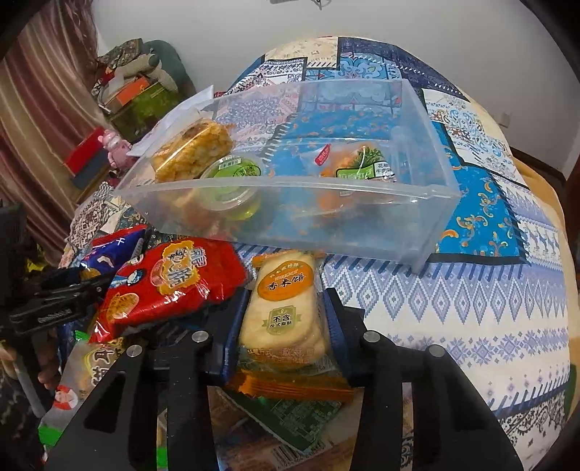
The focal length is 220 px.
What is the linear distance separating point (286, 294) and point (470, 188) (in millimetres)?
193

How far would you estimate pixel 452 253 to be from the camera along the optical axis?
130 millimetres

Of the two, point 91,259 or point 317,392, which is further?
point 91,259

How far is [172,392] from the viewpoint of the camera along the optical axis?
1.86 inches

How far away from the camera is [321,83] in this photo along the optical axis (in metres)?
0.180

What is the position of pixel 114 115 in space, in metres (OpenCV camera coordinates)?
(-1.175, -0.868, 1.045)

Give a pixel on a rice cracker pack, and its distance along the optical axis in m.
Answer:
[285, 308], 0.097 m

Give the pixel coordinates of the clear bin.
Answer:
[326,221]

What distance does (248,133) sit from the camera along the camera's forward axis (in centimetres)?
29.3

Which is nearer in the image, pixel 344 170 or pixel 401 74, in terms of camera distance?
pixel 344 170

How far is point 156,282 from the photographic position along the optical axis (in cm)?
13.2

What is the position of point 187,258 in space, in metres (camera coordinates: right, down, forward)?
(-0.070, 0.013, 0.152)

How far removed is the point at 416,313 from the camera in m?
0.118

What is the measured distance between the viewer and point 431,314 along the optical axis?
114mm

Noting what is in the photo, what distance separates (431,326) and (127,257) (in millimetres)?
263

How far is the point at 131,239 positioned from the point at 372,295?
22.8cm

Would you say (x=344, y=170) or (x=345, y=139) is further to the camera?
(x=345, y=139)

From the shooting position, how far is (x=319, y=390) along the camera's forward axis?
0.259 feet

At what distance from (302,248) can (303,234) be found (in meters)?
0.021

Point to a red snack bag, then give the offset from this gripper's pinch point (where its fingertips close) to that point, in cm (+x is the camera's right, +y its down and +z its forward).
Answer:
(170,286), offset (-7.3, -0.7, 0.0)
